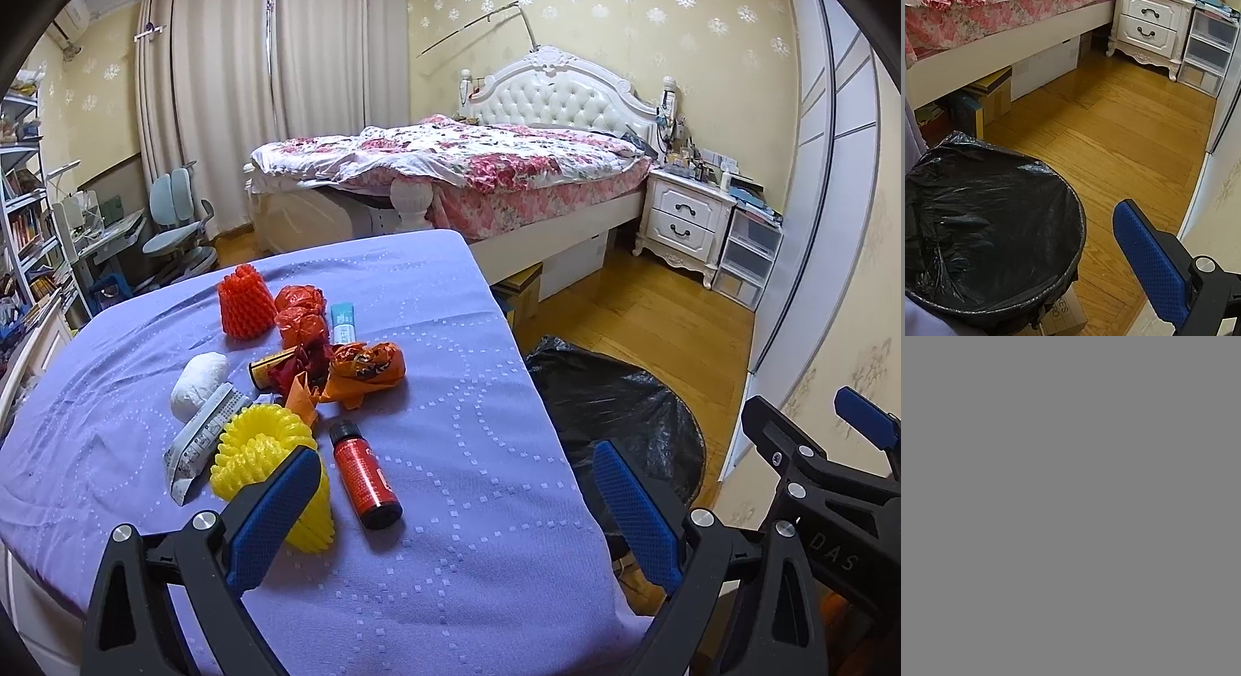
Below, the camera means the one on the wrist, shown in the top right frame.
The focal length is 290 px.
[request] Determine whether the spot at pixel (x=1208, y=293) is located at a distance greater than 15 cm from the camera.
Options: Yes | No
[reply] No
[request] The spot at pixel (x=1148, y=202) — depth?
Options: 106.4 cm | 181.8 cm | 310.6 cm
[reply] 106.4 cm
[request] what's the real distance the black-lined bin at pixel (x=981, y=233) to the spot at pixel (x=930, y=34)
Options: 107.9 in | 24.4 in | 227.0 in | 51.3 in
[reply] 24.4 in
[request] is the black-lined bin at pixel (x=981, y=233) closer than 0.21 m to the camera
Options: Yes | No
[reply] No
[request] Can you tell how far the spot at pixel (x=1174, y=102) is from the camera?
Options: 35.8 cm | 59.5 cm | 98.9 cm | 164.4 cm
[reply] 164.4 cm
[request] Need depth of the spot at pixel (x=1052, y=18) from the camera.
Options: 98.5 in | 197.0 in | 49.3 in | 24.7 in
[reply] 49.3 in
